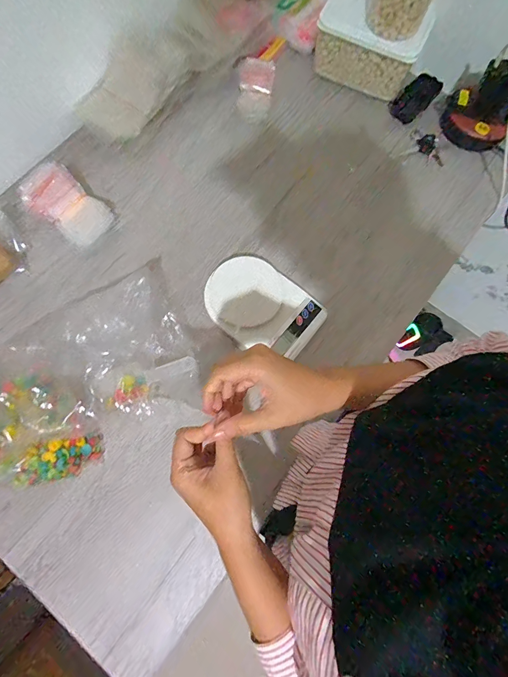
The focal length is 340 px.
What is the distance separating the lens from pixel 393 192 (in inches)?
28.59

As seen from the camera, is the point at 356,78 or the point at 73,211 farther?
the point at 356,78

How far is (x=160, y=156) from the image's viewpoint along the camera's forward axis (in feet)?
1.879

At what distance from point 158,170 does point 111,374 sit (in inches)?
13.64

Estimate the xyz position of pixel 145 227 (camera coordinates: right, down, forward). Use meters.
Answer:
(-0.182, -0.187, 0.574)

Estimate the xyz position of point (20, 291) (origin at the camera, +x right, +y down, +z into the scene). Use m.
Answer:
(-0.374, -0.076, 0.546)

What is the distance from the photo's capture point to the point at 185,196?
0.588m

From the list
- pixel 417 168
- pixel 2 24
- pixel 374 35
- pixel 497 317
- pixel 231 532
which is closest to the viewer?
pixel 231 532

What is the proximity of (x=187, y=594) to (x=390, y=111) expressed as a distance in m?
0.880

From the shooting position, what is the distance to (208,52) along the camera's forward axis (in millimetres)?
591

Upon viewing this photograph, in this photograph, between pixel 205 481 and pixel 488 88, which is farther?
pixel 488 88

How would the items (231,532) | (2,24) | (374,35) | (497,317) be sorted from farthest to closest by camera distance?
1. (497,317)
2. (374,35)
3. (2,24)
4. (231,532)

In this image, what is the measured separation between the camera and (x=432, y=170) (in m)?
0.655

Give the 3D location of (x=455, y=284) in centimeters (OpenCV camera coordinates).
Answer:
(63.4, -17.2, 107.2)

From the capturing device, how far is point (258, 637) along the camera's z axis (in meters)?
0.283

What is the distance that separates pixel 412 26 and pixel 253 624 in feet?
2.692

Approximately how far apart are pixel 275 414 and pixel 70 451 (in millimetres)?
309

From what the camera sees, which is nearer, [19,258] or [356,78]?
[19,258]

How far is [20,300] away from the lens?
1.780 ft

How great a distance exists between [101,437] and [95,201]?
1.235 feet

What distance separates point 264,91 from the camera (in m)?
0.629

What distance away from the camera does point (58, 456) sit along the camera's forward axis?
438 mm

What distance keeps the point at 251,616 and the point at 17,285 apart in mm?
560
